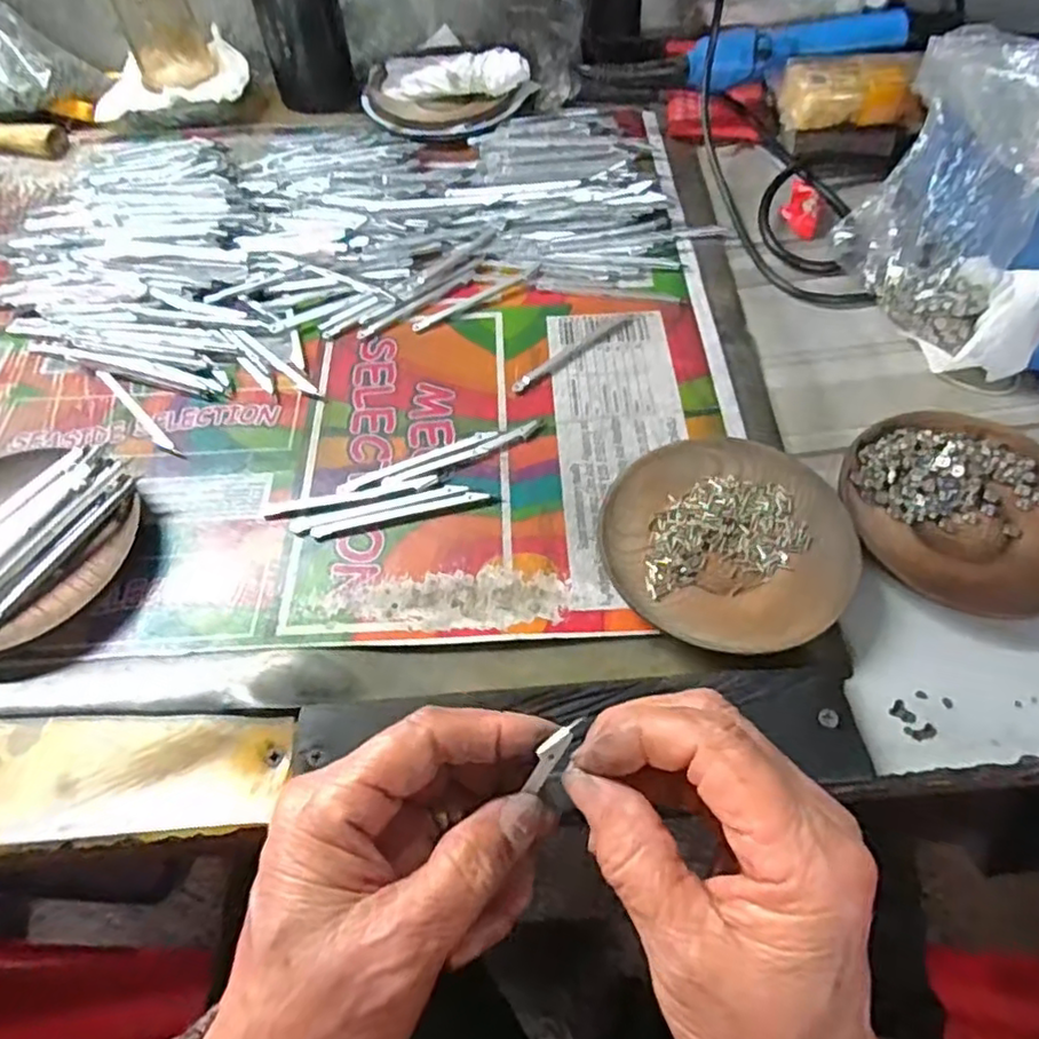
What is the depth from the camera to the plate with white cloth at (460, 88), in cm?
55.7
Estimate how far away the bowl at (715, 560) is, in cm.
33.6
